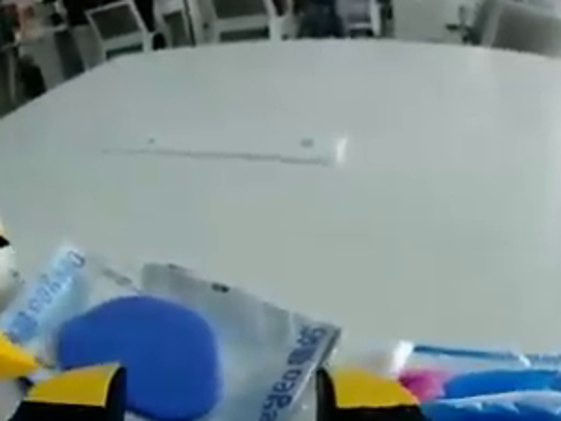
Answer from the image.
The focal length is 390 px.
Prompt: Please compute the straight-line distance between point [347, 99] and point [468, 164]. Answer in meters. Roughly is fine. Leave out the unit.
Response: 0.22

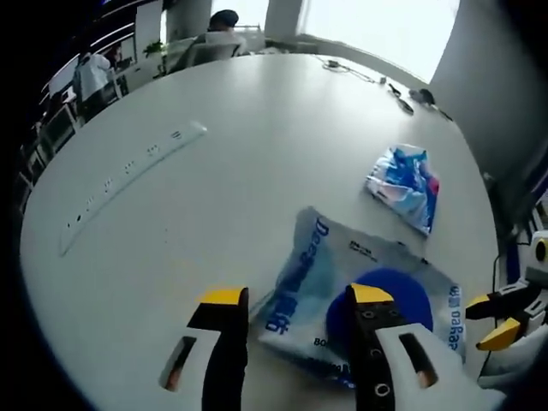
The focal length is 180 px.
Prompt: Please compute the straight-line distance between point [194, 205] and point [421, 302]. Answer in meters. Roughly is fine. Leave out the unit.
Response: 0.24

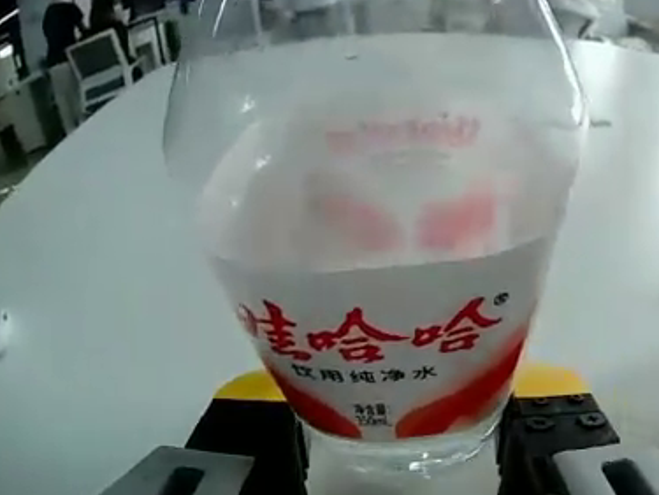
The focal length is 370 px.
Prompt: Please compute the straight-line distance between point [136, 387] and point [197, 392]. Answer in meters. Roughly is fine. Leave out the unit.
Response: 0.03

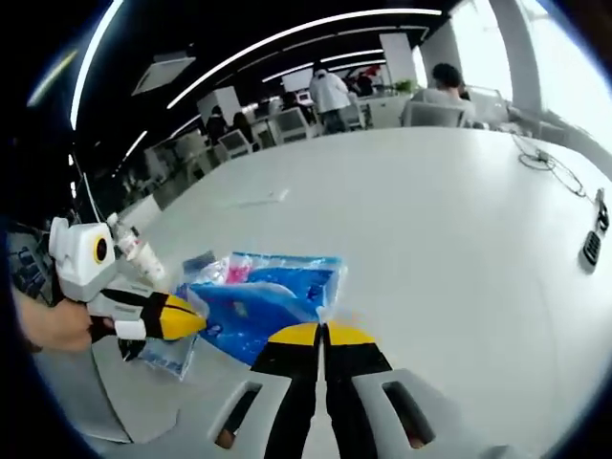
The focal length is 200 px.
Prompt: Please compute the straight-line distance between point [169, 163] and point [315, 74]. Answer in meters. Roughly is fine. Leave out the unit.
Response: 4.31

